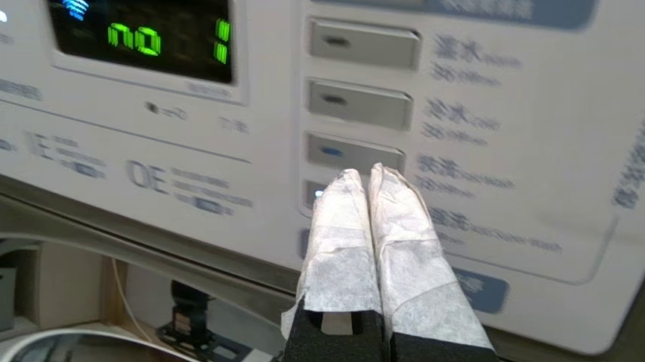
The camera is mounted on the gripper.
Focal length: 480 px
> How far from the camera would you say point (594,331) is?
From the lens, point (594,331) is about 14.5 centimeters away.
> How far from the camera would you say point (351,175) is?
From the lens, point (351,175) is about 13.9 centimeters away.
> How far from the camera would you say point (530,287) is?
From the lens, point (530,287) is about 14.7 centimeters away.
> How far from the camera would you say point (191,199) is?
From the lens, point (191,199) is about 18.5 centimeters away.
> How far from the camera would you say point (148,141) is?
From the lens, point (148,141) is about 18.2 centimeters away.
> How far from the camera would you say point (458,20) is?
From the lens, point (458,20) is about 12.3 centimeters away.
